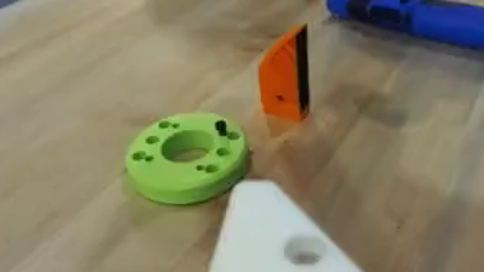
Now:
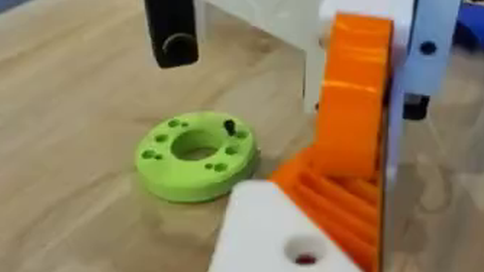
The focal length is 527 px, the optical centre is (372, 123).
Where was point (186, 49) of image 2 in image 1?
moved
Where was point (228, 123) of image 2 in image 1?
[219, 124]
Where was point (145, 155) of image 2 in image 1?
[136, 157]
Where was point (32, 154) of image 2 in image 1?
[21, 155]
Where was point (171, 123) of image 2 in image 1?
[162, 124]
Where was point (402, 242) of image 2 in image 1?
[396, 240]
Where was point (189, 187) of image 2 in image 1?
[179, 189]
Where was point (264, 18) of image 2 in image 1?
moved
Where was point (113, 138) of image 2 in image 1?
[104, 139]
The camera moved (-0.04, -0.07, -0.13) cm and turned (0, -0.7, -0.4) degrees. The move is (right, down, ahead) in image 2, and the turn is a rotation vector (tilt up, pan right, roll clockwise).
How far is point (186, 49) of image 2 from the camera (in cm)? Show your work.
Match in image 1: it moved, so can't triangulate
Depth by eye ≈ 31.8 cm
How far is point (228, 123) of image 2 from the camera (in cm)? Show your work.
Match in image 1: (219, 124)
Lens distortion: small
Corrected for the turn = (219, 124) rotated by (0, 0.7, 0.4) degrees = (226, 123)
Shift in x = 226 − 228 = -2 px, too small to triangulate
Depth by eye ≈ 41.6 cm
